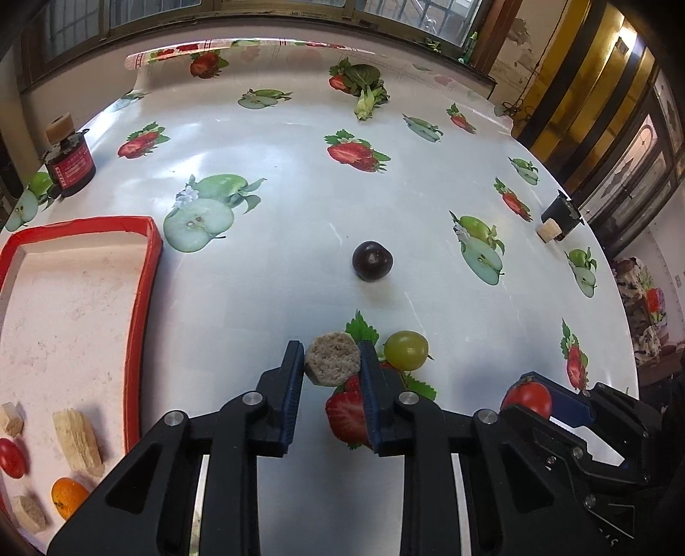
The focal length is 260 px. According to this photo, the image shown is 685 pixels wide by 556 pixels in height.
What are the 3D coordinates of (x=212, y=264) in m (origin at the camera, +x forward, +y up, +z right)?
(0.175, 0.011, -0.083)

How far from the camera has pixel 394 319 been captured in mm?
182

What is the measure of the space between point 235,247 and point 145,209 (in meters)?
0.102

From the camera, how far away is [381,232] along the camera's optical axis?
0.222 metres

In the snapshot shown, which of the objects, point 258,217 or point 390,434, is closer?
point 390,434

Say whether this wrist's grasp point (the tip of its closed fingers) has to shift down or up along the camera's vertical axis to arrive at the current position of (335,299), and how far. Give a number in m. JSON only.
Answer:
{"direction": "up", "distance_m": 0.022}

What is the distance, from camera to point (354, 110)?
355 millimetres

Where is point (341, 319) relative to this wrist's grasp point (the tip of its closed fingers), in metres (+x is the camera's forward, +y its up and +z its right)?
(0.043, 0.009, 0.008)

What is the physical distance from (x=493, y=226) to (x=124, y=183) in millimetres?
421

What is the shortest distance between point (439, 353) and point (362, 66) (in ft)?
1.654

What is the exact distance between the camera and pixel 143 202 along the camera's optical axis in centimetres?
19.0

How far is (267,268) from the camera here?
0.182 m

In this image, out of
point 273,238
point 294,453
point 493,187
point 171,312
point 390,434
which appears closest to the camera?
point 390,434

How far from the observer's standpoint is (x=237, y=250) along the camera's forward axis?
0.184 meters

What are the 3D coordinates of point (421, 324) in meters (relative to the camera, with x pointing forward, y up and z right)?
(0.184, -0.032, 0.068)

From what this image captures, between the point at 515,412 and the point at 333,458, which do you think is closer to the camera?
the point at 515,412

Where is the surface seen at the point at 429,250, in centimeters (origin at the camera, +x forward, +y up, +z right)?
(22.4, 2.7, 9.0)

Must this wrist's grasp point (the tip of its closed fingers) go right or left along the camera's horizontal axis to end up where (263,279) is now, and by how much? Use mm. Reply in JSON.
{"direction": "left", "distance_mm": 44}

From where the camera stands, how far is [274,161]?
24.6cm

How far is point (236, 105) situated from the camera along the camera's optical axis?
1.002 feet

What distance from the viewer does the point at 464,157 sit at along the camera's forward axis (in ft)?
1.173

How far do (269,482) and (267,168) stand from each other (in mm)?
257

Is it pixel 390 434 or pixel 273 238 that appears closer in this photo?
pixel 390 434

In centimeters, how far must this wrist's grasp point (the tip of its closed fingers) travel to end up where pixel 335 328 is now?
4.0

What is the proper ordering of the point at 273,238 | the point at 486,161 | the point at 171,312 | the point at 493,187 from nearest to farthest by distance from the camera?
the point at 171,312
the point at 273,238
the point at 493,187
the point at 486,161

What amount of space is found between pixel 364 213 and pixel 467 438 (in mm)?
199

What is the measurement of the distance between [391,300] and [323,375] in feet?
0.329
